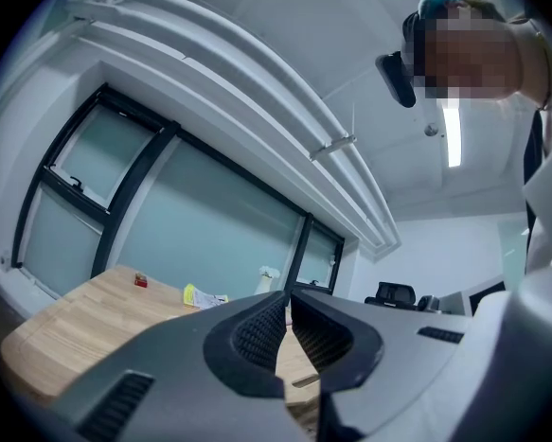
Query: Of point (198, 217) and point (302, 250), which one is farther from the camera?
Result: point (302, 250)
Query: Which sits closer to the camera, point (177, 218) or point (410, 275), in this frame?
Result: point (177, 218)
Query: depth of point (173, 280)
Give it in cm. Digits only.
Result: 90.0
Query: By how much does the camera's distance to point (286, 248) exceed its distance to point (342, 164), in cm? Digits only.
Result: 41.0
Query: Could you tell me how far apart point (302, 250) and point (198, 217) really are, in cm? Digits only.
Result: 109.3
